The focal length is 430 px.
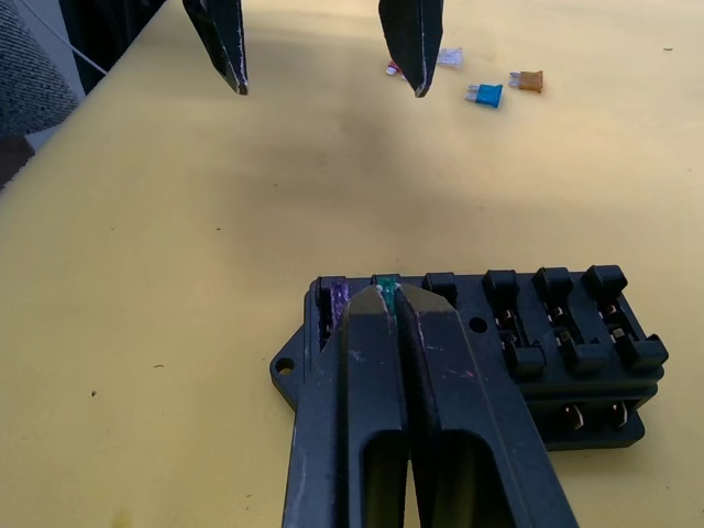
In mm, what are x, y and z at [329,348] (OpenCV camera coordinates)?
(-4, 16, 73)

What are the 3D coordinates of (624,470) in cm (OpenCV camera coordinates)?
(7.6, 6.1, 12.1)

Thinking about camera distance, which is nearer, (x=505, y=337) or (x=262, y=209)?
(x=505, y=337)

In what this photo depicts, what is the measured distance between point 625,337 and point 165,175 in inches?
7.16

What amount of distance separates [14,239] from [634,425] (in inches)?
8.67

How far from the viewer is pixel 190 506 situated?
108 mm

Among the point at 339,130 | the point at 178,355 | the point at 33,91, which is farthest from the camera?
the point at 33,91

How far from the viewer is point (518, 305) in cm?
12.7

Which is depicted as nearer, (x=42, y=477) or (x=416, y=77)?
(x=42, y=477)

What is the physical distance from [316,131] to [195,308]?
11.2 cm

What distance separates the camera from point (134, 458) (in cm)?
11.5

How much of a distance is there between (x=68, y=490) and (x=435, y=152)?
0.188 meters

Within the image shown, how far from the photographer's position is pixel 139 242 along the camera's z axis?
6.40 inches

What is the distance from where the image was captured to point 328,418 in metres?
0.062

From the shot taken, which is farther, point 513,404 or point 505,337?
point 505,337

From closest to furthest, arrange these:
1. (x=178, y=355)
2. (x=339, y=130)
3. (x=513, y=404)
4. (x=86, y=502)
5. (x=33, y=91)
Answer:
(x=513, y=404)
(x=86, y=502)
(x=178, y=355)
(x=339, y=130)
(x=33, y=91)

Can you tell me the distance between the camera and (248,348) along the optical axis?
0.451 ft

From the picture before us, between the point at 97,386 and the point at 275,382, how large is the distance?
5.3cm

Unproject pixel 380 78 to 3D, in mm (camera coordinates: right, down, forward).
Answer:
(15, -104, 254)

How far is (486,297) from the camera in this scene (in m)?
0.129

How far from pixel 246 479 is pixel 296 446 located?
0.218 ft

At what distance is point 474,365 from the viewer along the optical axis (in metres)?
0.067

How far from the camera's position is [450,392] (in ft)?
0.203
